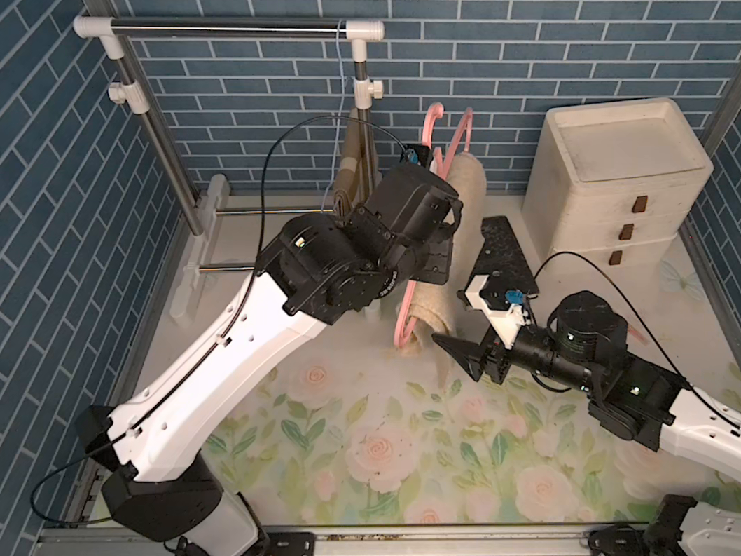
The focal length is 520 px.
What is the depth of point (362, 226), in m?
0.455
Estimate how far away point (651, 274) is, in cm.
109.3
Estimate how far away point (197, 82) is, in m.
1.037
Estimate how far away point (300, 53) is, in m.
0.993
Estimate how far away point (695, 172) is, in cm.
93.7
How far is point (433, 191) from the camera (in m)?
0.440
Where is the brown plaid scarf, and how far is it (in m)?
(361, 162), 0.939 m
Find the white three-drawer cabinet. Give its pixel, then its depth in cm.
(611, 186), 90.9 cm
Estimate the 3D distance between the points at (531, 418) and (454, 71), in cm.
66.6
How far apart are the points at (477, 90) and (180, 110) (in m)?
0.628
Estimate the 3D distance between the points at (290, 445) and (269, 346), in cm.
53.6
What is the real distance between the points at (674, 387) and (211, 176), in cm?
106.0
